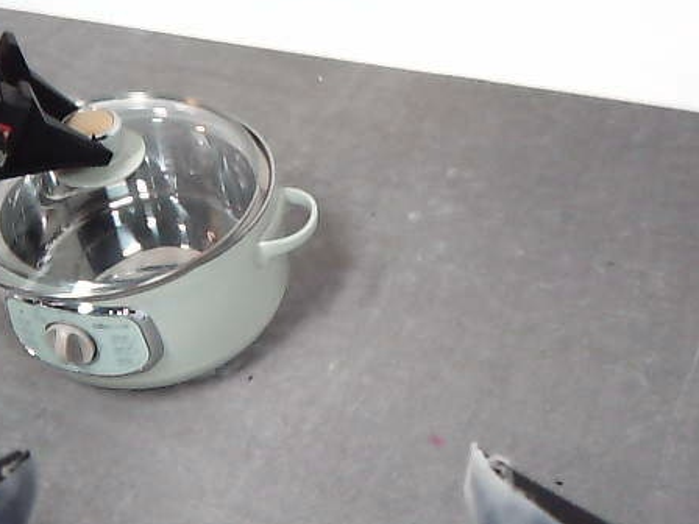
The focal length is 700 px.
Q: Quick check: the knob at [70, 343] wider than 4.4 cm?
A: No
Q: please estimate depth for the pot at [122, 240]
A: Approx. 64.4 cm
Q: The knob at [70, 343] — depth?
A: Approx. 50.2 cm
